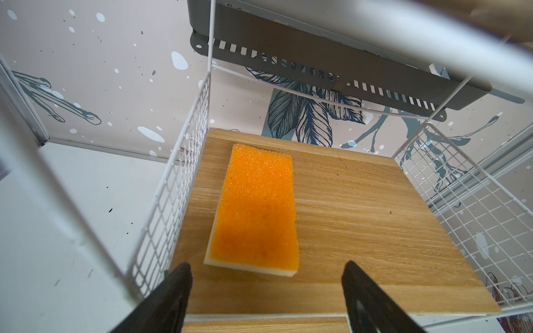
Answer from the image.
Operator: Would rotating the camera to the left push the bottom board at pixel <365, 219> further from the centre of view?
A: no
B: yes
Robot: B
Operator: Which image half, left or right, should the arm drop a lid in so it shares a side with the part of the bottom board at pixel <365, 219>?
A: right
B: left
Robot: A
